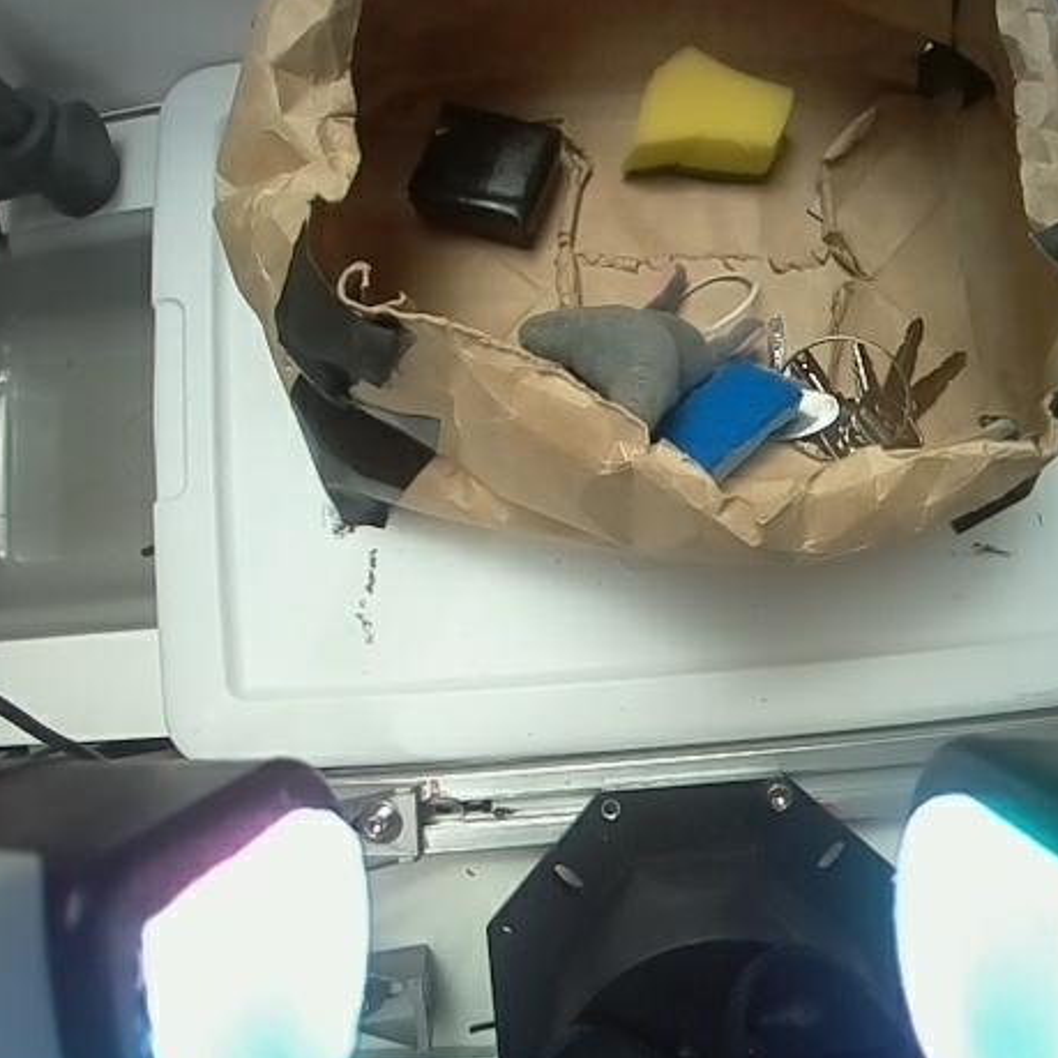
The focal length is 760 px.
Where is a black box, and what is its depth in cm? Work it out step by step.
Location: (492, 176)
Opposite edges: (423, 156), (550, 189)
Apparent span = sqrt((550 - 423)^2 + (189 - 156)^2) = 131 px
Actual span ≈ 5.0 cm
Distance from the camera = focal length * actual span / apparent span = 760 * 5.0 / 131 = 29.0 cm
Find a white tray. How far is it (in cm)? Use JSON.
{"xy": [664, 632], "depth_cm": 28.9}
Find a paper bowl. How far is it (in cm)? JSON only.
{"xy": [593, 473], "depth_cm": 17.9}
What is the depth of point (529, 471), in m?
0.195
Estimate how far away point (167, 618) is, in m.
0.297
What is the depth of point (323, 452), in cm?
24.1
